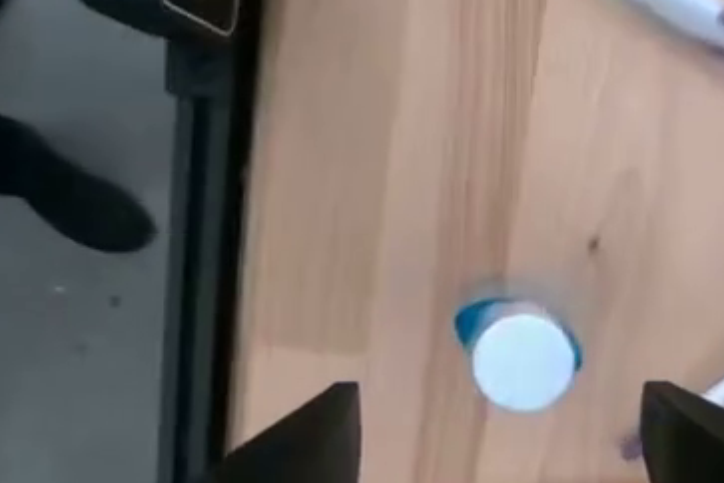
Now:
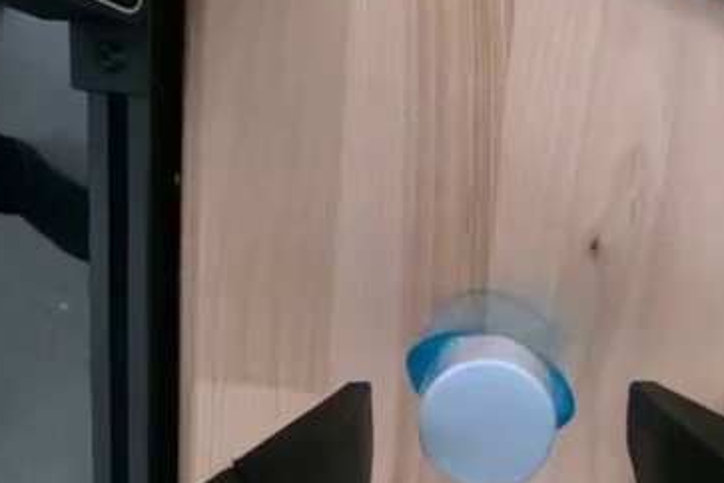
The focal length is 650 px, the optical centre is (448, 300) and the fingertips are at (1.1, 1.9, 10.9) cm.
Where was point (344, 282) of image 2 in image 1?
[385, 266]
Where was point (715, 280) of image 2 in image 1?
[691, 275]
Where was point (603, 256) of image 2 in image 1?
[601, 253]
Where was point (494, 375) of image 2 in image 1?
[530, 328]
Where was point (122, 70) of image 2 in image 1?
[210, 81]
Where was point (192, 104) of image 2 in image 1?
[263, 110]
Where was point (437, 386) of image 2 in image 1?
[484, 337]
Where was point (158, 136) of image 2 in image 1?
[233, 137]
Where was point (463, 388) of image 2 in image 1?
[506, 338]
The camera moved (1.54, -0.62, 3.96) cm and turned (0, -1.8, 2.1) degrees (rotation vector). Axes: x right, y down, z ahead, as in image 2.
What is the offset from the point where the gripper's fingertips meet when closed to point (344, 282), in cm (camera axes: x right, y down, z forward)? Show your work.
Match in image 1: (385, 266)
Lens distortion: small
Corrected for the turn = (385, 266) rotated by (0, 1.8, -2.1) degrees = (404, 268)
Disparity in x = 404 - 344 = 60 px
Pixels from centre = 404 - 448 = -44 px
Depth = (focal length * move right - pixels from centre * move ahead) / disparity = (650 * 1.54 - (-44) * 3.96) / 60 = (1001 - (-174.24)) / 60 = 1175.24 / 60 = 19.6 cm
Right of the camera = (x - centre x) * depth / focal length = (344 - 448) * 19.6 / 650 = -3.1 cm
Down from the camera = (y - centre y) * depth / focal length = (282 - 300) * 19.6 / 650 = -0.5 cm
From the fingertips = (right, down, depth) - fingertips = (-3.1, -0.5, 19.6) - (1.1, 1.9, 10.9) = (-4.2, -2.4, 8.7) cm
Between the fingers? no
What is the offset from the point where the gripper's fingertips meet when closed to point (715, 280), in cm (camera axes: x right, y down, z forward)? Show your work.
Match in image 1: (691, 275)
Lens distortion: small, but there's too little parallax to triangulate reliably
Depth ~ 17.7 cm
Right of the camera = (x - centre x) * depth / focal length = (715 - 448) * 17.7 / 650 = 7.3 cm
Down from the camera = (y - centre y) * depth / focal length = (280 - 300) * 17.7 / 650 = -0.5 cm
From the fingertips = (right, down, depth) - fingertips = (7.3, -0.5, 17.7) - (1.1, 1.9, 10.9) = (6.2, -2.4, 6.8) cm
Between the fingers? no
